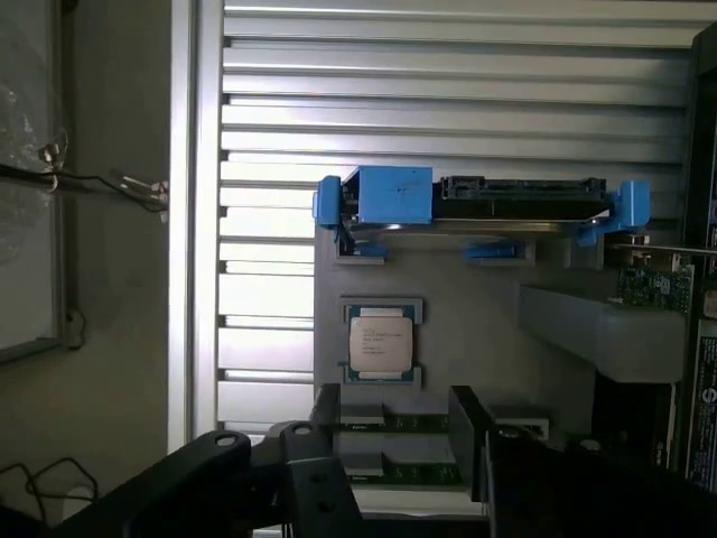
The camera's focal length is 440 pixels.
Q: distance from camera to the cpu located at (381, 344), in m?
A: I'd say 0.299 meters.
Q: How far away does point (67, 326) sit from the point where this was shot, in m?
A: The depth is 1.108 meters.
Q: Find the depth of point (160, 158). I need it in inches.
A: 43.2 inches.
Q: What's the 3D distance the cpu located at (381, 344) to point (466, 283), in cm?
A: They're about 7.4 centimeters apart.
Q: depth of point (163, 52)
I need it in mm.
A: Maybe 1085 millimeters.
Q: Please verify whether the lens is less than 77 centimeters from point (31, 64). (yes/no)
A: No.
